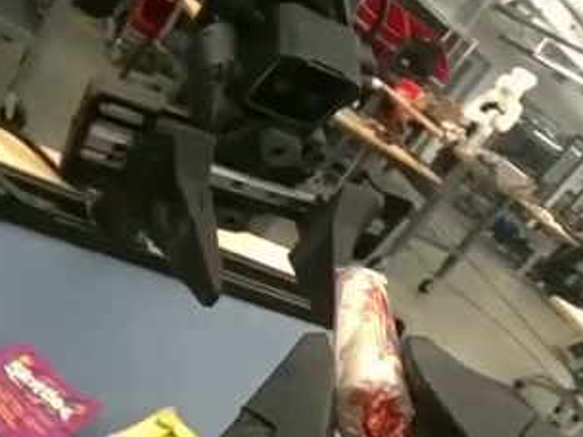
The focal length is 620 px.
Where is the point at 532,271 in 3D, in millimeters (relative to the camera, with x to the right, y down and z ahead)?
(1974, 434, 4987)

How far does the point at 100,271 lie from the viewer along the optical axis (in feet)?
1.97

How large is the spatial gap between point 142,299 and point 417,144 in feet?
11.80

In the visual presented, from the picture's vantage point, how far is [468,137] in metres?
3.88

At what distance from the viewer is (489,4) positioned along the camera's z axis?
490.4 centimetres

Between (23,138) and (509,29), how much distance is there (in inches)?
191.57

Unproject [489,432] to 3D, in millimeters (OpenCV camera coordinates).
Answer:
(22, 24, 68)

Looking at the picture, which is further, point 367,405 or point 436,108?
point 436,108

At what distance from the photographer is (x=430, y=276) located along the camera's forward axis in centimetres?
434.4

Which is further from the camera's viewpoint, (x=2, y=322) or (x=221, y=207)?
(x=2, y=322)

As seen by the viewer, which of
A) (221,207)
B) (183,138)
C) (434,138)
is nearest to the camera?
(183,138)

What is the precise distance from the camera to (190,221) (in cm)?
26.9

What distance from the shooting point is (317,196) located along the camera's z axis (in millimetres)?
341

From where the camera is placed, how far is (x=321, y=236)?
320 mm

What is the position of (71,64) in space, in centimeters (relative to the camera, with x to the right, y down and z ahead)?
(-117.9, -82.8, 343.3)

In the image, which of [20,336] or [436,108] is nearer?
[20,336]

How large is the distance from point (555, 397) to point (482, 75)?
2545 millimetres

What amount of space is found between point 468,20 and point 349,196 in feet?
16.74

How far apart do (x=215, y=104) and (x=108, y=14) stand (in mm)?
4130

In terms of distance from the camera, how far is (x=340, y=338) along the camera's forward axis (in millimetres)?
105

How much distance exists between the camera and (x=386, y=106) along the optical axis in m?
4.20

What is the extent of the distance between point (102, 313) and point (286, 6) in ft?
1.13

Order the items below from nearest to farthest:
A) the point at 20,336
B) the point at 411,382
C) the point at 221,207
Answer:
the point at 411,382, the point at 221,207, the point at 20,336
